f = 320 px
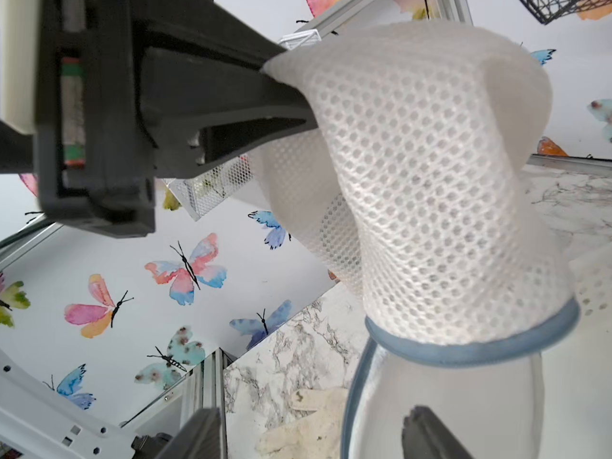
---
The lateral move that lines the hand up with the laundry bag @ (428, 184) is 32 millimeters to the right.
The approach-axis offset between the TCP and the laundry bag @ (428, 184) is 21 millimeters.
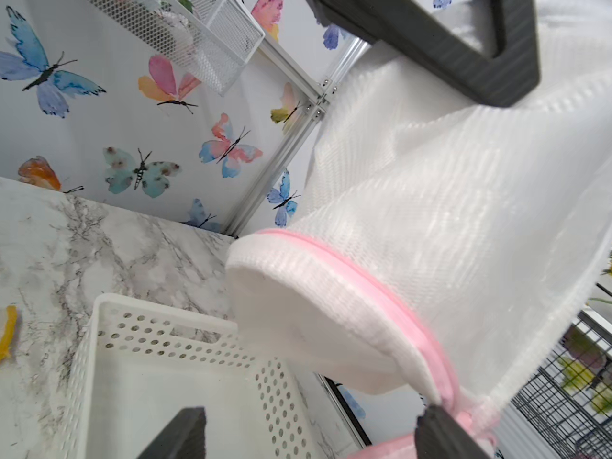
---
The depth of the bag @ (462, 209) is 94 millimeters.
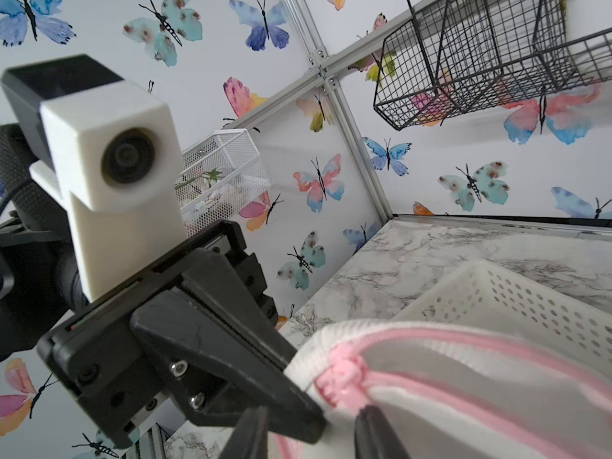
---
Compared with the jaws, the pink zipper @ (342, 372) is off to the right.
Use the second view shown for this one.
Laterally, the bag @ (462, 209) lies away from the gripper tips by 45 millimeters to the right.
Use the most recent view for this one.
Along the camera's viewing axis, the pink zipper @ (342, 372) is 100 millimeters out.
